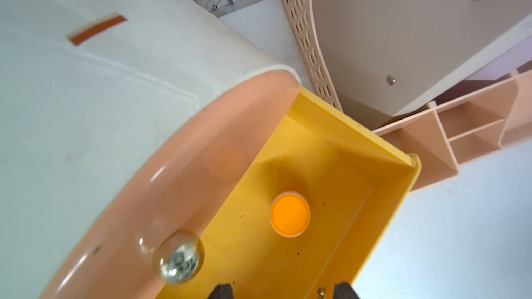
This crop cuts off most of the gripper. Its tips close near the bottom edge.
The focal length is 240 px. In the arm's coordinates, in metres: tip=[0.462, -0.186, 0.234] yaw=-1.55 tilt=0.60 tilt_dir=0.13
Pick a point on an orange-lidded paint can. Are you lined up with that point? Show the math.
Orange-lidded paint can: at (290, 214)
Going straight down, the gripper lands at: (294, 237)
Gap right in the image ≈ -0.003 m
Gap up in the image ≈ 0.023 m
Image right, in the arm's axes = (cos(yaw), sin(yaw)) = (cos(-1.55), sin(-1.55)) = (0.021, -1.000)
Image up, in the arm's axes = (-sin(yaw), cos(yaw)) = (1.000, 0.021)
Move = gap right × image right + gap up × image up = -0.003 × (0.021, -1.000) + 0.023 × (1.000, 0.021) = (0.023, 0.003) m
Target = tip + move = (0.462, -0.186) + (0.023, 0.003) = (0.485, -0.183) m
Length of the move = √(0.023² + 0.003²) = 0.023 m
Lined up (within 0.02 m)? 0.023 ≥ 0.02, so no
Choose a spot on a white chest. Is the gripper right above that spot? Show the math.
White chest: at (60, 99)
Going straight down, the gripper lands at: (294, 237)
Gap right in the image ≈ -0.079 m
Gap up in the image ≈ 0.071 m
Image right, in the arm's axes = (cos(yaw), sin(yaw)) = (cos(-1.55), sin(-1.55)) = (0.021, -1.000)
Image up, in the arm's axes = (-sin(yaw), cos(yaw)) = (1.000, 0.021)
Move = gap right × image right + gap up × image up = -0.079 × (0.021, -1.000) + 0.071 × (1.000, 0.021) = (0.069, 0.080) m
Target = tip + move = (0.462, -0.186) + (0.069, 0.080) = (0.531, -0.106) m
Length of the move = √(0.069² + 0.080²) = 0.106 m
Lined up (within 0.02 m)? 0.106 ≥ 0.02, so no
